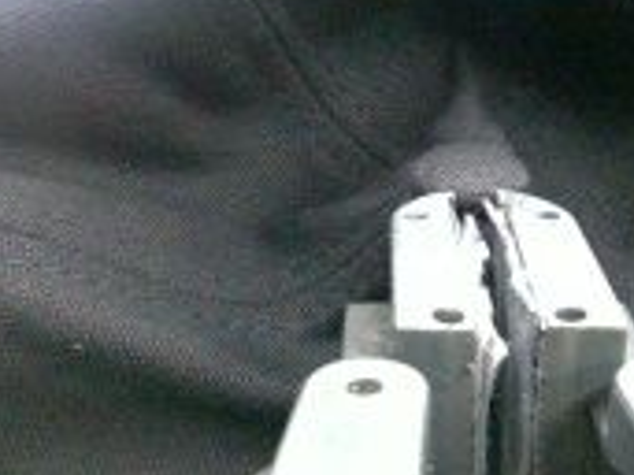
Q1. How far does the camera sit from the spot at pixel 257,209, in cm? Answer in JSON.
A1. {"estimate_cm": 14.8}

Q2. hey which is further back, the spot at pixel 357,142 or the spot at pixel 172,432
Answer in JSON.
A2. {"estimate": "spot at pixel 357,142"}

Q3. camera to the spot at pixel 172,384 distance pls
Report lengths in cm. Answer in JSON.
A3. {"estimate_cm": 11.9}

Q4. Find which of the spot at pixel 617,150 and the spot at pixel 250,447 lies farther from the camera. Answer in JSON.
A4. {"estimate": "spot at pixel 617,150"}

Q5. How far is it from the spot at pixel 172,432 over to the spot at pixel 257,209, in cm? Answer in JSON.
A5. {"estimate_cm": 4.4}

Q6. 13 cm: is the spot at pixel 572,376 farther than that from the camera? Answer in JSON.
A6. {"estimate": false}

